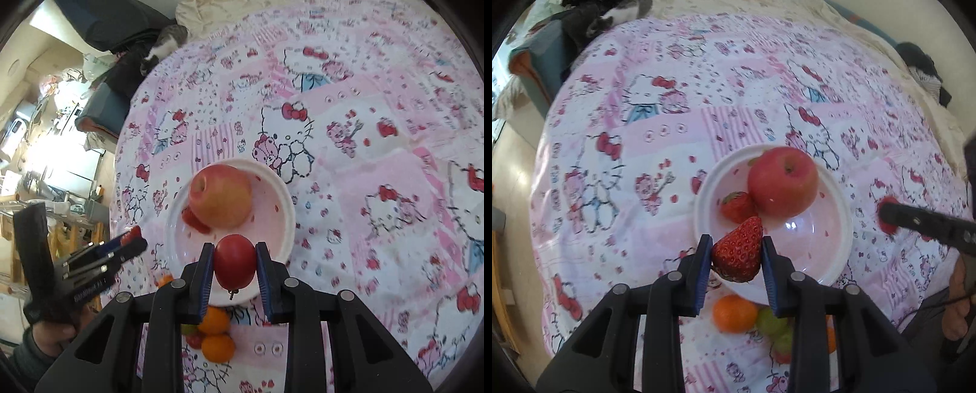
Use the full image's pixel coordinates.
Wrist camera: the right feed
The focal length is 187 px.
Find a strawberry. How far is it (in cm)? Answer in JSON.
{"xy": [739, 253], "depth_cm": 10.2}
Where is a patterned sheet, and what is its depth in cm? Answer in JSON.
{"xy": [619, 169], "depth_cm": 20.0}
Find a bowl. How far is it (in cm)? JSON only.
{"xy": [704, 188], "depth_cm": 20.4}
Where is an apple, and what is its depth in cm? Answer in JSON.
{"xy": [783, 182], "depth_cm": 17.7}
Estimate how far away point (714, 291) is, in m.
0.177
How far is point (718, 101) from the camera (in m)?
0.267
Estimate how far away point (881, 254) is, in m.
0.206
